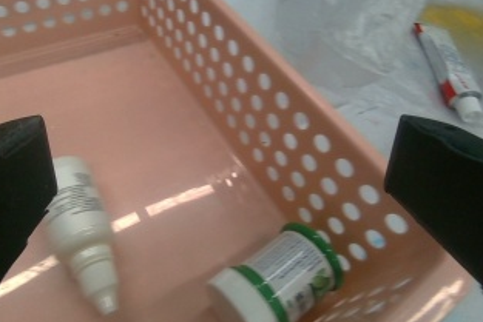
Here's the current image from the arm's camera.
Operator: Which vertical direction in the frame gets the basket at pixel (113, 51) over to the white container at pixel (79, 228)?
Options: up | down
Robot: down
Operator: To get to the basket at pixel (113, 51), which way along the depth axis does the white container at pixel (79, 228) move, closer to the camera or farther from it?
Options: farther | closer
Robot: farther
